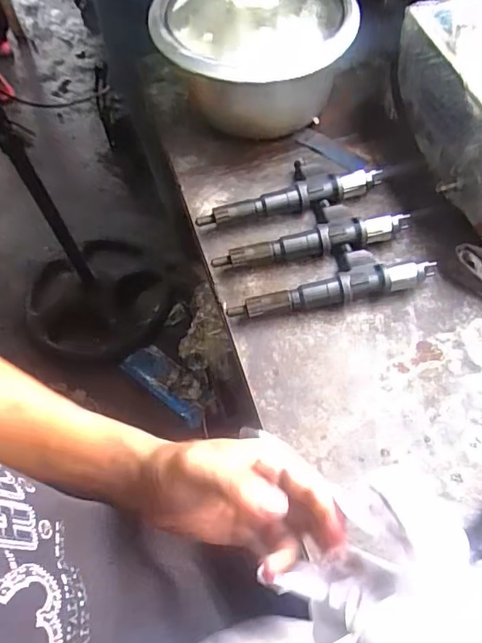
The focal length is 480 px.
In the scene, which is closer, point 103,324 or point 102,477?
point 102,477

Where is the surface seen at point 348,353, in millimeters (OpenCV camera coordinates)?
(107, 34, 464)

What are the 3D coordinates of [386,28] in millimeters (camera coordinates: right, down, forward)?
(196, -364, 690)

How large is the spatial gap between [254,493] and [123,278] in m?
1.51

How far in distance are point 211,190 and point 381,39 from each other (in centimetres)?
32.3

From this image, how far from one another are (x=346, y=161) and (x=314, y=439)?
0.35 meters

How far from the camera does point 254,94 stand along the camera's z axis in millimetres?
559

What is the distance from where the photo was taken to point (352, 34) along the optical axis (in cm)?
58.7

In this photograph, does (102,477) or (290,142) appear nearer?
(102,477)

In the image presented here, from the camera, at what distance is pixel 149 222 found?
177.2 cm

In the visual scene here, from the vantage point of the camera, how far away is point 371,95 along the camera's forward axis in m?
0.66

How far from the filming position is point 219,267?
533 millimetres

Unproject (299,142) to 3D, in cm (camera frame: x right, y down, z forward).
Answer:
(7.8, -20.6, 63.4)

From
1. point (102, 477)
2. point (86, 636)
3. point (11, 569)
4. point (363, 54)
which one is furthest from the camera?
point (363, 54)

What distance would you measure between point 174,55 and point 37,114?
1904 millimetres

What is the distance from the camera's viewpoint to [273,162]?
618 mm

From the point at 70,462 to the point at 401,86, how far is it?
542 mm

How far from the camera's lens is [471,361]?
440mm

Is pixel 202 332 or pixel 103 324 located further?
pixel 103 324

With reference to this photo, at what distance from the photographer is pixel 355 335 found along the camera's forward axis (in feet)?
1.56

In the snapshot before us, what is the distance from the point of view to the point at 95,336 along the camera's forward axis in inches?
65.86

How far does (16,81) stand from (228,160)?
2.18 m

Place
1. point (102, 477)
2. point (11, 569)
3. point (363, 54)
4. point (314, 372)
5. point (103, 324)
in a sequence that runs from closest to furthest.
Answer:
point (11, 569)
point (102, 477)
point (314, 372)
point (363, 54)
point (103, 324)
